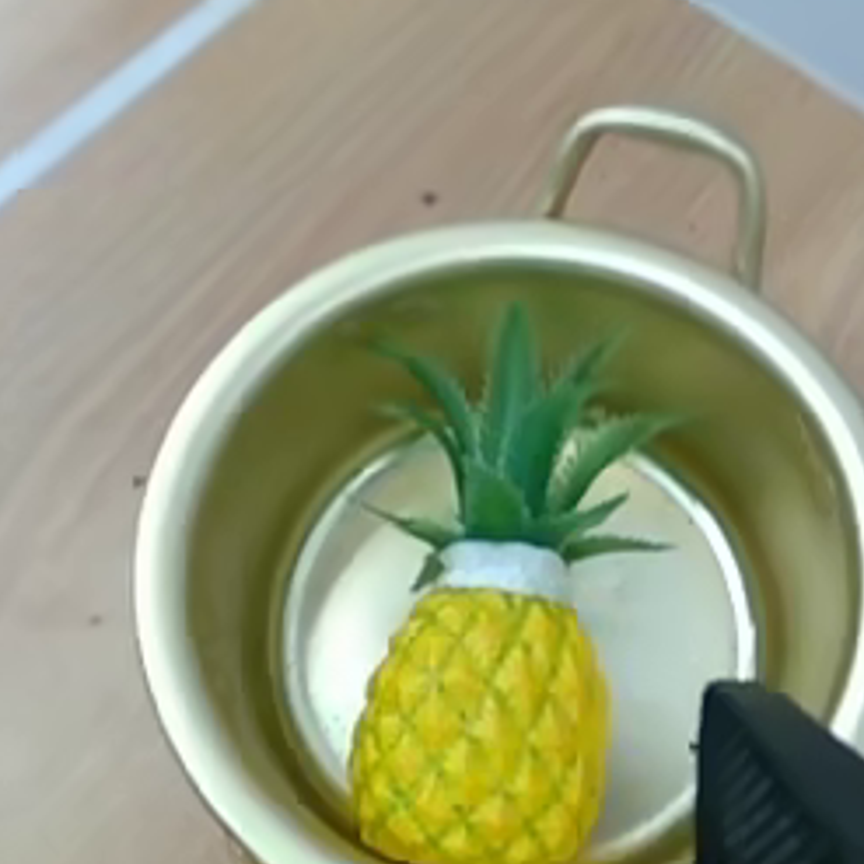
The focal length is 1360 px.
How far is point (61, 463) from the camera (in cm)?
37.8
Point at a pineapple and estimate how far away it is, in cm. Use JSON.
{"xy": [477, 757], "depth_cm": 27.5}
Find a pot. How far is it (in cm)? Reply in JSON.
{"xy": [267, 582], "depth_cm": 33.7}
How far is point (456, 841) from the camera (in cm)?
26.9
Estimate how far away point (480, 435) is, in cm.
32.6
